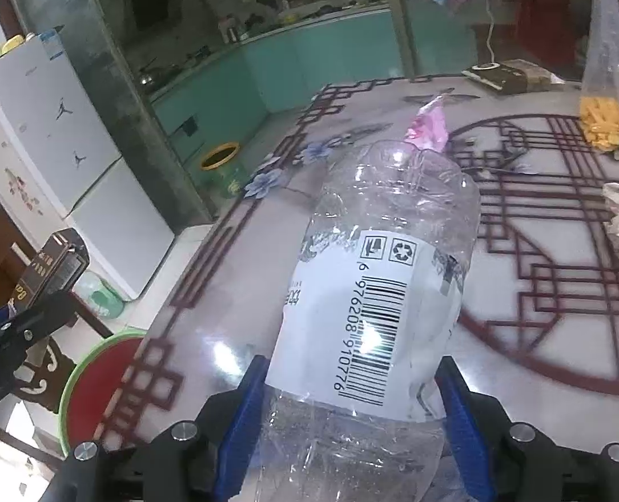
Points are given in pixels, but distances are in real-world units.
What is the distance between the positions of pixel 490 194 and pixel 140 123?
1.758 metres

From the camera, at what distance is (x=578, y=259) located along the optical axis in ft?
0.767

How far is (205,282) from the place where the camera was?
0.372m

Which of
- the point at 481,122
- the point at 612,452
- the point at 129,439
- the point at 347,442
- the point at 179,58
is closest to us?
the point at 612,452

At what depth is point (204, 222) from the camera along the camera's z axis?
2.005 m

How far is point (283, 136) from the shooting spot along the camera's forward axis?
23.07 inches

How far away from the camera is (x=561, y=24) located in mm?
675

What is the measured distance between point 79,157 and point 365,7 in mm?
2039

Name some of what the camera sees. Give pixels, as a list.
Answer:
- clear plastic bottle [374,327]

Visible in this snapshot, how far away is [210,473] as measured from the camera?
0.065m

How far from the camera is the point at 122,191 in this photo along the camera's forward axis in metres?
1.622

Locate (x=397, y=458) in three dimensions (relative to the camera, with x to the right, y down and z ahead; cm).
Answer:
(2.7, 6.8, 9.7)

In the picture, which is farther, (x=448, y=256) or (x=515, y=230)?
(x=515, y=230)

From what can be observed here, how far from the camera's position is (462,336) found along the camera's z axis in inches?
9.07

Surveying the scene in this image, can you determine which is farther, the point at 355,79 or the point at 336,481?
the point at 355,79

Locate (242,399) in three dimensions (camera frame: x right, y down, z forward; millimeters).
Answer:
(-20, 42, 93)

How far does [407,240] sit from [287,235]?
28.2cm

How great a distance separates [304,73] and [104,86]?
1590 mm
